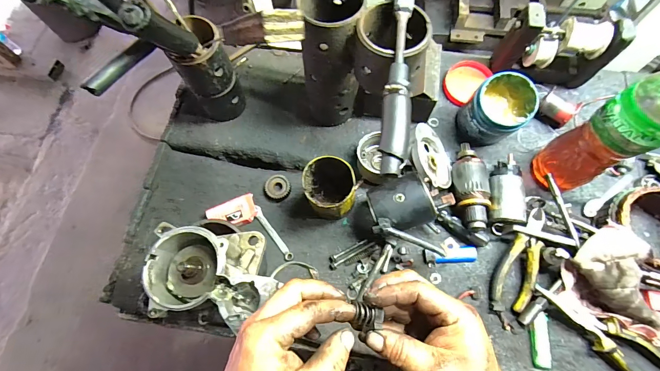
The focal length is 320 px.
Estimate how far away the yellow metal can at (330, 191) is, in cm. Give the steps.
Edges: (330, 155), (330, 219)
Physical span parallel to the image plane ~ 10.1 cm
Apparent span = 219 - 155 = 64 px
Depth = focal length * physical span / apparent span = 320 * 10.1 / 64 = 50.5 cm
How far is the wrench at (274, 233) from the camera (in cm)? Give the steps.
Edges: (255, 206), (292, 260)
Physical span parallel to the image plane ~ 11.1 cm
Apparent span = sqrt((292 - 255)**2 + (260 - 206)**2) = 65 px
Depth = focal length * physical span / apparent span = 320 * 11.1 / 65 = 54.6 cm
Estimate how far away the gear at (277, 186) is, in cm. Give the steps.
Edges: (263, 188), (291, 188)
Physical span parallel to the image plane ~ 4.9 cm
Apparent span = 291 - 263 = 28 px
Depth = focal length * physical span / apparent span = 320 * 4.9 / 28 = 56.0 cm
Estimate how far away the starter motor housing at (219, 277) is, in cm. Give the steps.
Edges: (142, 284), (280, 284)
Physical span parallel to the image plane ~ 16.4 cm
Apparent span = 280 - 142 = 138 px
Depth = focal length * physical span / apparent span = 320 * 16.4 / 138 = 38.0 cm
